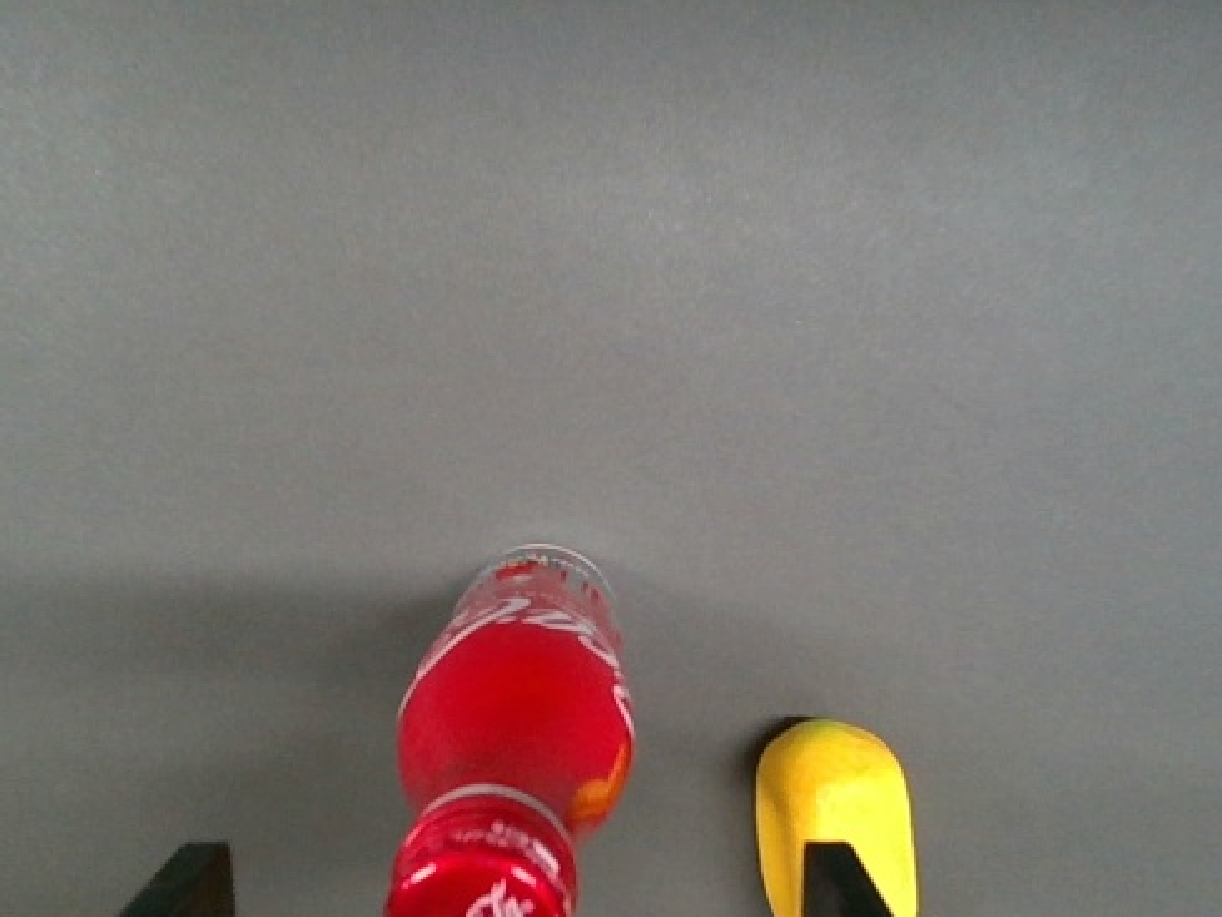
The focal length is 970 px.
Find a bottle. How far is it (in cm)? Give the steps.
Location: (514, 710)
Endpoints: (402, 772), (622, 788)
Apparent size = √((622 − 402)² + (788 − 772)²) = 221 px
True size ≈ 4.0 cm
Distance = focal length × true size / apparent size = 970 × 4.0 / 221 = 17.6 cm
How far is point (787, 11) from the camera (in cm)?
28.8
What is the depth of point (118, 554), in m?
0.31
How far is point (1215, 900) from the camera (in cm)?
32.9
